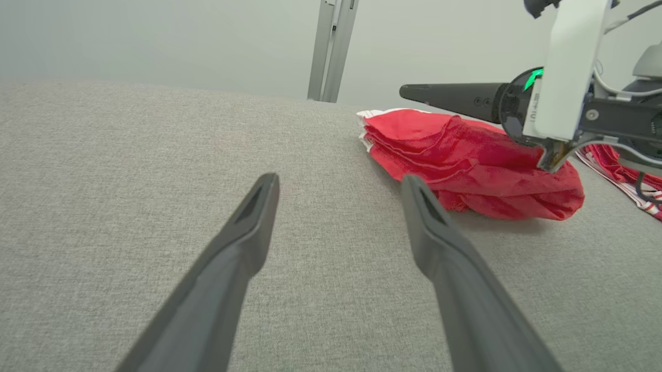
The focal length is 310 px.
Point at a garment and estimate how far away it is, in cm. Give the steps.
Pixel: (468, 165)
Edges: (369, 148), (582, 186)
Apparent size = sqrt((582 - 369)**2 + (186 - 148)**2) = 216 px
Physical size ~ 19.8 cm
Depth = focal length * physical size / apparent size = 310 * 19.8 / 216 = 28.4 cm
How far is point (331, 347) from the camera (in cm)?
17.9
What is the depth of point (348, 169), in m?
0.313
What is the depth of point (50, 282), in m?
0.174
